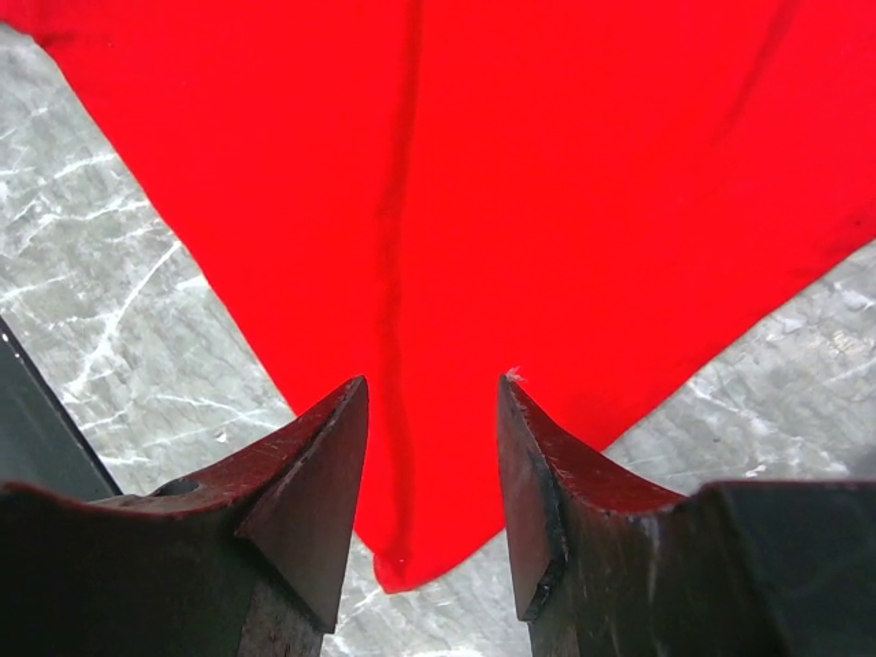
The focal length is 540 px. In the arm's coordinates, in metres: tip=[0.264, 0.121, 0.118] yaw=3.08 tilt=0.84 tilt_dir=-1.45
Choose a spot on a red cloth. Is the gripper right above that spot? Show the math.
Red cloth: at (430, 197)
Spot straight below the gripper: (484, 353)
Error right in the picture ≈ -0.026 m
Error up in the picture ≈ 0.074 m
Picture right, in the arm's axes = (cos(yaw), sin(yaw)) = (cos(3.08), sin(3.08)) = (-0.998, 0.062)
Picture up, in the arm's axes = (-sin(yaw), cos(yaw)) = (-0.062, -0.998)
Move = error right × picture right + error up × picture up = -0.026 × (-0.998, 0.062) + 0.074 × (-0.062, -0.998) = (0.021, -0.075) m
New position = tip + move = (0.264, 0.121) + (0.021, -0.075) = (0.285, 0.046) m
Distance to move = √(0.021² + (-0.075)²) = 0.078 m
Lined up (within 0.02 m)? 0.078 ≥ 0.02, so no
